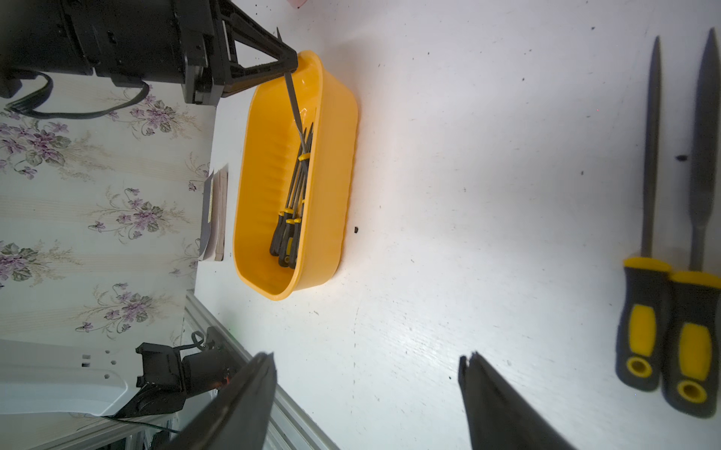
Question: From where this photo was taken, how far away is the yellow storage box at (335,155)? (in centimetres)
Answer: 25.6 cm

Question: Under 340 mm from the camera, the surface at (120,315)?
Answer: No

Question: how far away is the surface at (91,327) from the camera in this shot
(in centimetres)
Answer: 55.1 cm

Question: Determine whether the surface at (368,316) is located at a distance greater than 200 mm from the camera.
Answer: Yes

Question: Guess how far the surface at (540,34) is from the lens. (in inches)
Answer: 6.9 in

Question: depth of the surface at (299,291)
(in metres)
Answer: 0.336 m

